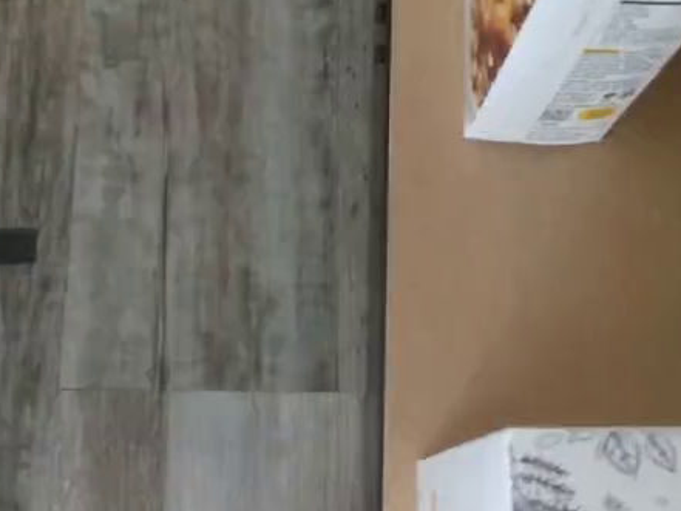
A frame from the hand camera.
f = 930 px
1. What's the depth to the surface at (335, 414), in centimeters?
44.8 cm
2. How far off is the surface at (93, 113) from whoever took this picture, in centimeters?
48.2 cm
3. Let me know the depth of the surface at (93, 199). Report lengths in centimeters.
47.0 cm
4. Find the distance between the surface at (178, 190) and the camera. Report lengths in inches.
18.6 in
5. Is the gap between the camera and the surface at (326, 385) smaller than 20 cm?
No
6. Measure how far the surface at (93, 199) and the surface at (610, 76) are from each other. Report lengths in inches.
10.2 in
